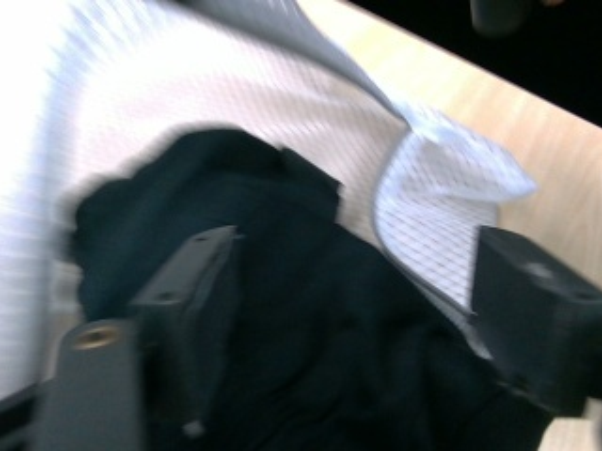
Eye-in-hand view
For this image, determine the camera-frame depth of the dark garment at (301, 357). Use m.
0.204 m
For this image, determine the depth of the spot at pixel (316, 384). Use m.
0.199 m
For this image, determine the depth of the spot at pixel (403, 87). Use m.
0.343 m
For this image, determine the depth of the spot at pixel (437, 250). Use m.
0.252 m
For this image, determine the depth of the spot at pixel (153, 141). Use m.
0.282 m
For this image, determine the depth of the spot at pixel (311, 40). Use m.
0.338 m
